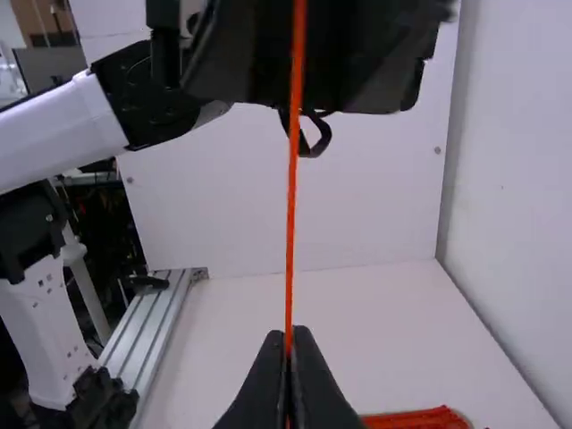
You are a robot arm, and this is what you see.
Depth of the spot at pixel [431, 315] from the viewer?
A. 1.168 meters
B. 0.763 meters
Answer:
B
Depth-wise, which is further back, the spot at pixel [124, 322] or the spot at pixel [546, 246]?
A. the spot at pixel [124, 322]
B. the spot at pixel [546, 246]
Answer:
A
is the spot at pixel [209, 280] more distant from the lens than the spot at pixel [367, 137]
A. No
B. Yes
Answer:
B
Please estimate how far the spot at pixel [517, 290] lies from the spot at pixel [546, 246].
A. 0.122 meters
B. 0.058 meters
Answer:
A
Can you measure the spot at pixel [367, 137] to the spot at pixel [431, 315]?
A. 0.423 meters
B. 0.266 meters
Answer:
A
